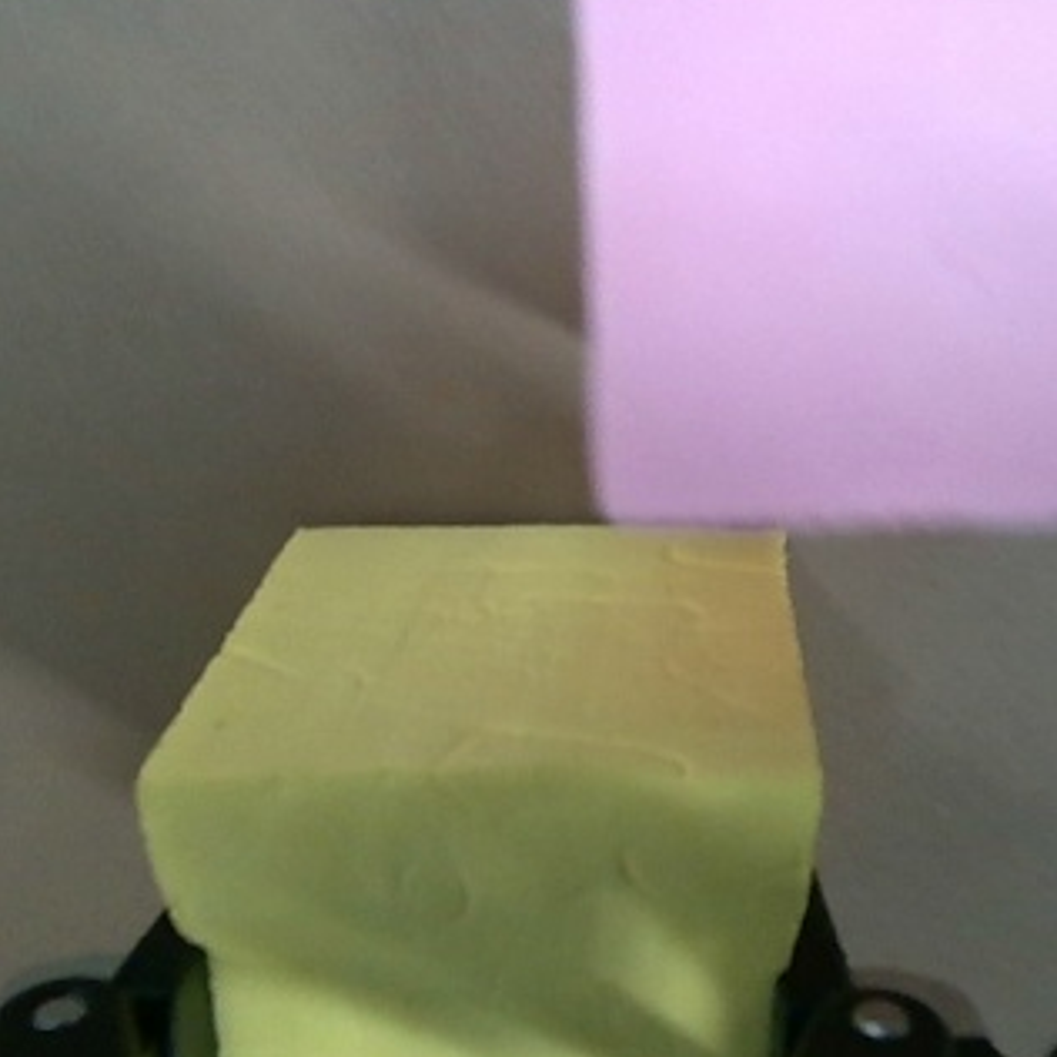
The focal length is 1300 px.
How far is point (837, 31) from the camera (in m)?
0.098
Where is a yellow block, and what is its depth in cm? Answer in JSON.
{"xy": [483, 797], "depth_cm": 11.5}
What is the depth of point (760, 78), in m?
0.099
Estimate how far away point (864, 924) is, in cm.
19.2
